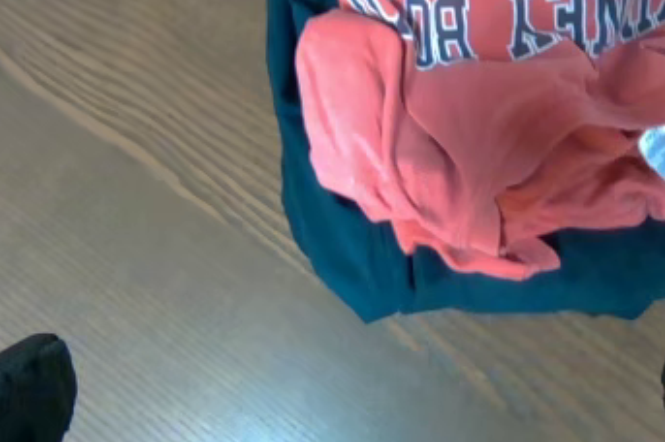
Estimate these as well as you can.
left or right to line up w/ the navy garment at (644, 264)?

right

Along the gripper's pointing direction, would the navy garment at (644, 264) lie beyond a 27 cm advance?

no

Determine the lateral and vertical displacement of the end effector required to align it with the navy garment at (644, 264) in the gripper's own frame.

right 13.9 cm, down 12.4 cm

